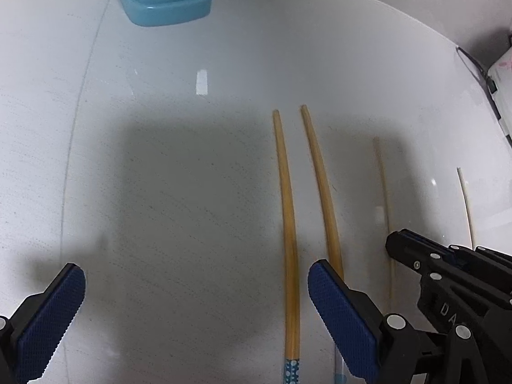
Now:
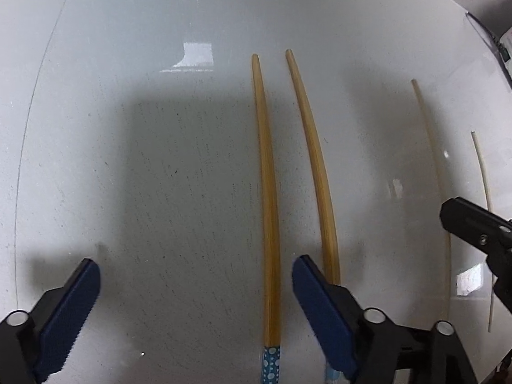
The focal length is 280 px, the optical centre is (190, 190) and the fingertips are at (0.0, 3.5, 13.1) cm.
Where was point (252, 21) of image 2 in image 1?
[267, 71]
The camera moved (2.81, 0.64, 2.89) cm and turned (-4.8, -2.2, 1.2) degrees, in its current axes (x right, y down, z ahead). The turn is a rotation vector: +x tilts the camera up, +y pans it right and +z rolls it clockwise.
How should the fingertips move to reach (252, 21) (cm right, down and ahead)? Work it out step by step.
In image 1: (267, 71)
Lens distortion: large, but it has little effect on this depth
Without the rotation = (267, 71) rotated by (4.8, 2.2, -1.2) degrees = (279, 39)
Disparity in x = 279 − 252 = 27 px
Pixels from centre = 279 − 190 = 89 px
Depth = (focal length × move right − pixels from centre × move ahead) / disparity = (280 × 2.81 − 89 × 2.89) / 27 = (786.8 − 257.21) / 27 = 529.59 / 27 = 19.6 cm
Right of the camera ≈ 5.0 cm
Down from the camera ≈ -13.9 cm
From the fingertips = (right, down, depth) − fingertips = (5.0, -13.9, 19.6) − (0.0, 3.5, 13.1) = (5.0, -17.4, 6.5) cm
Between the fingers? no
